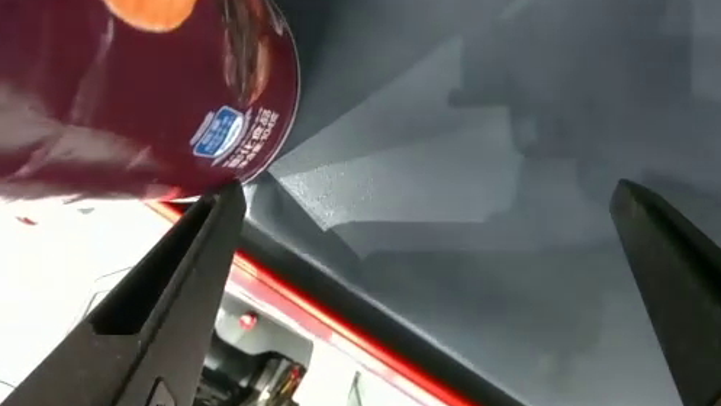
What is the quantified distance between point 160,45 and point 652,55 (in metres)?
0.132

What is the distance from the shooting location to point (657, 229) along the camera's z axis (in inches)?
3.86

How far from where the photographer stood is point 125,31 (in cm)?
6.8

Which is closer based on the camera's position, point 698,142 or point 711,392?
point 711,392

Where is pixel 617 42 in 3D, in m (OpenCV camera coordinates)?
(0.075, -0.047, 0.136)

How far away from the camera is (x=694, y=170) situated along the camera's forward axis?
0.136 m

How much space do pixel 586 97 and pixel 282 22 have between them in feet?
0.294

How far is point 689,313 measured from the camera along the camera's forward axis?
0.284ft

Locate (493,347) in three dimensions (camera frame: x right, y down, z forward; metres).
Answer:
(0.039, 0.042, 0.137)

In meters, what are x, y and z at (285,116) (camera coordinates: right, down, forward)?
(-0.021, -0.024, 0.136)

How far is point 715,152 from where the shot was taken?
13.6cm

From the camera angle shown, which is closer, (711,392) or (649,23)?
(711,392)

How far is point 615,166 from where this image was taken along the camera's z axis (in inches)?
5.38

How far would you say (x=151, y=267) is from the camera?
0.303ft

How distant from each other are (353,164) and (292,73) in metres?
0.031

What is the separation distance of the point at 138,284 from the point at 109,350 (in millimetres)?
16

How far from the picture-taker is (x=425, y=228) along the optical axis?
138mm

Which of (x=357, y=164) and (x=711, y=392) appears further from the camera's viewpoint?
(x=357, y=164)

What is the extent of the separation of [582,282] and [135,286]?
0.117 m

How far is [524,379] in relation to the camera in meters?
0.137
